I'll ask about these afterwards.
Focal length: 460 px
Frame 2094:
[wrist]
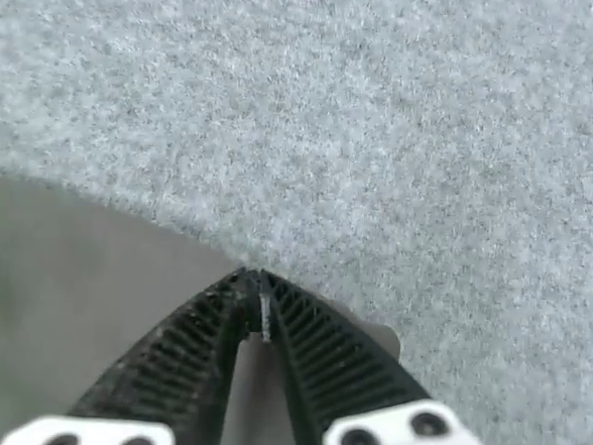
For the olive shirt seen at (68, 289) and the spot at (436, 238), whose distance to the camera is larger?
spot at (436, 238)
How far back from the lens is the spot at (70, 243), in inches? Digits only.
6.5
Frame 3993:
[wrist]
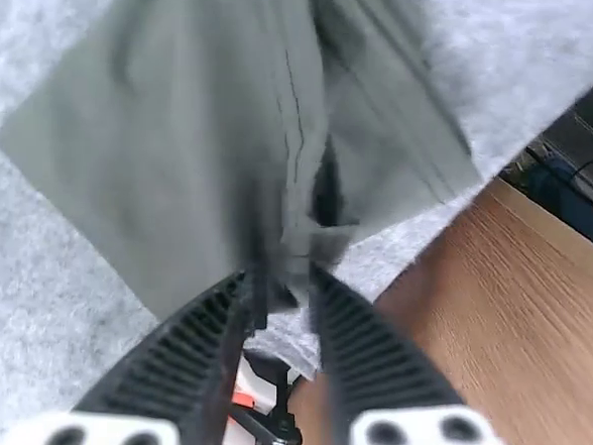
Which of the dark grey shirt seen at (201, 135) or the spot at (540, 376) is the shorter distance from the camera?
dark grey shirt seen at (201, 135)
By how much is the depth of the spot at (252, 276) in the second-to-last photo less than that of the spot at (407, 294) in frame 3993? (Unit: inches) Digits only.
11.5
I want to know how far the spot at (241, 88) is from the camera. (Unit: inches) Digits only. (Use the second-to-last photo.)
7.5
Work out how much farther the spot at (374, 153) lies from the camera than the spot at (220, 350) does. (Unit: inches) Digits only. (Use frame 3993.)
4.0
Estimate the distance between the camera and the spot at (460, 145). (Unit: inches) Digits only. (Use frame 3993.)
7.5
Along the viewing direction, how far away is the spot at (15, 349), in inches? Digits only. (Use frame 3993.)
10.6
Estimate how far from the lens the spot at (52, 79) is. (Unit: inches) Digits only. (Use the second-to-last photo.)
6.9
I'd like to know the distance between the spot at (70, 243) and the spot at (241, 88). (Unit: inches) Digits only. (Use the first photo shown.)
3.6
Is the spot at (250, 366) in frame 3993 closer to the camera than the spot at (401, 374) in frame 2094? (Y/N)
N
